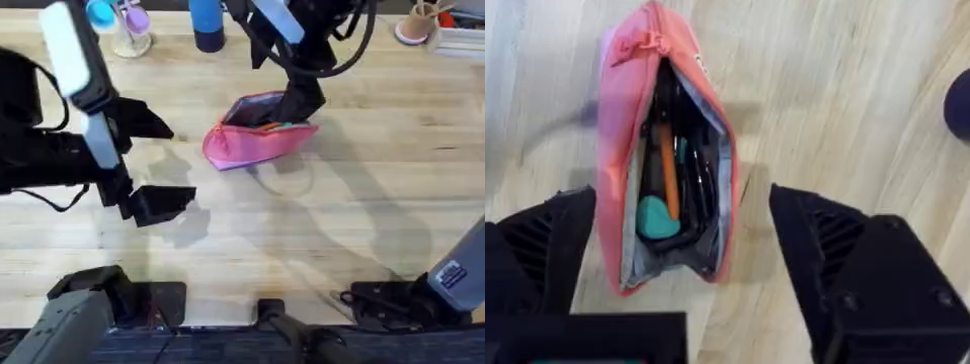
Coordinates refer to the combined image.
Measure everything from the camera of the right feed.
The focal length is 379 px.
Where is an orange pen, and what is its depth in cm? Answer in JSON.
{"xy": [668, 168], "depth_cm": 31.7}
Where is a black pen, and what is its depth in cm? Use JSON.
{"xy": [698, 178], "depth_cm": 33.1}
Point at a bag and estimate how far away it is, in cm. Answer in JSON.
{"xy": [622, 147], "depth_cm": 26.6}
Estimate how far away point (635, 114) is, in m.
0.257
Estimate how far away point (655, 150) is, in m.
0.326
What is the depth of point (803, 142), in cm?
36.5
